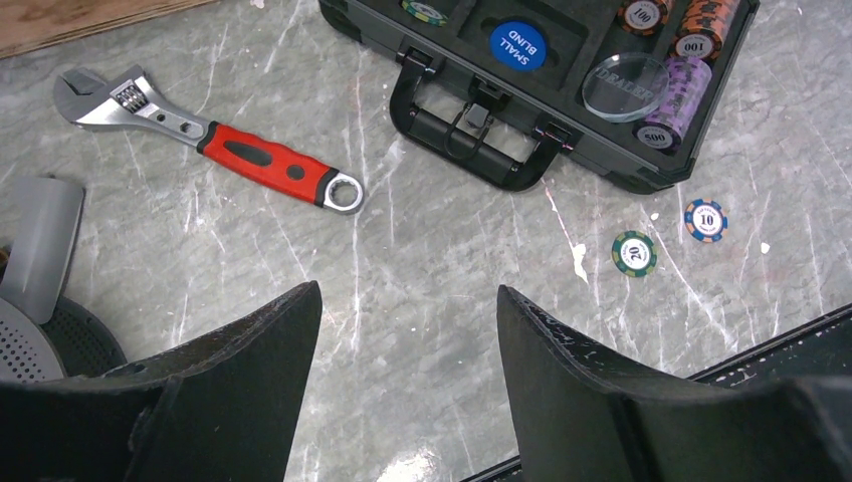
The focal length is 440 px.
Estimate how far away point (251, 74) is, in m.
0.367
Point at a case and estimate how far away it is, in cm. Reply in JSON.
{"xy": [442, 52], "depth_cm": 32.9}
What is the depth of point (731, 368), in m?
0.360
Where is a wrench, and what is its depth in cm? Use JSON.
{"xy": [98, 104], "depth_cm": 33.4}
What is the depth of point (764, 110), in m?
0.415
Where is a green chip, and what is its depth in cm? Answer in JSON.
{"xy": [634, 250], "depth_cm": 37.0}
